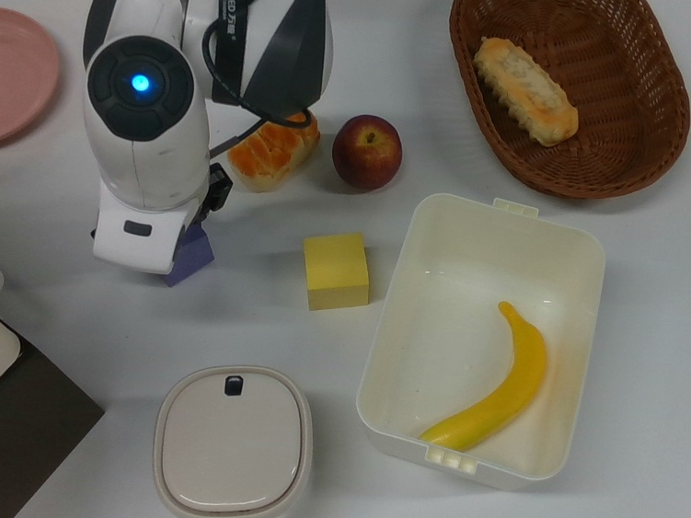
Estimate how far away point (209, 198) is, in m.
0.845
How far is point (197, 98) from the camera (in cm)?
55.9
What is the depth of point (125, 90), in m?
0.542
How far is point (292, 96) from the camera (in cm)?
62.7
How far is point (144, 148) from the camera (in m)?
0.554
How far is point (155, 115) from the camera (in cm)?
54.5
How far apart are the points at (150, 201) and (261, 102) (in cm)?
11.7
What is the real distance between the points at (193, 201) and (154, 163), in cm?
10.4
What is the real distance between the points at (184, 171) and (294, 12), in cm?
14.5
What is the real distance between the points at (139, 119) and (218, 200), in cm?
29.3
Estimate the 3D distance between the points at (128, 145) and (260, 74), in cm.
12.0
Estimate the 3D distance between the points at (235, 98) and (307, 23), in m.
0.083
